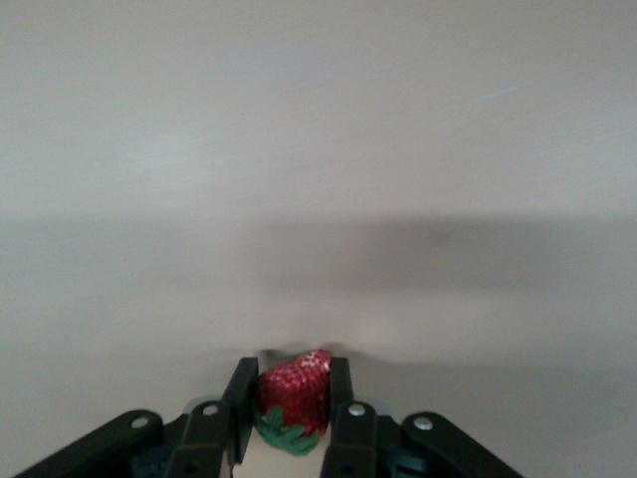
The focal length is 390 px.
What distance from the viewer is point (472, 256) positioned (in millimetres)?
157

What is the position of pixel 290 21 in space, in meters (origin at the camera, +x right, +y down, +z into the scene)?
(-0.012, -0.088, 0.154)

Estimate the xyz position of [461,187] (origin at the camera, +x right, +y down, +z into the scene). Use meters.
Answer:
(0.056, -0.021, 0.154)

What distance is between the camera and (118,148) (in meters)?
0.165

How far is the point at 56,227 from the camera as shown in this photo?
171 millimetres

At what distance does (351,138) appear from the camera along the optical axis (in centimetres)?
15.6

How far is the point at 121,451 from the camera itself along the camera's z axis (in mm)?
98

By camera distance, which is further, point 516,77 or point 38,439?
point 38,439

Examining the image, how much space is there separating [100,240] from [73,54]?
80mm

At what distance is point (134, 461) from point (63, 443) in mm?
116

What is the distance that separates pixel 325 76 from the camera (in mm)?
155

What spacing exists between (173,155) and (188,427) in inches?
4.24

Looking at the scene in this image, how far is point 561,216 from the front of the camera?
152 mm

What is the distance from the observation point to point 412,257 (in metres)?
0.159

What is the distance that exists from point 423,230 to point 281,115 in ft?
0.246

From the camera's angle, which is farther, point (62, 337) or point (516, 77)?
point (62, 337)

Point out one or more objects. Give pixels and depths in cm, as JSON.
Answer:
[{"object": "red strawberry", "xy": [296, 387], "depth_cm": 13.6}]
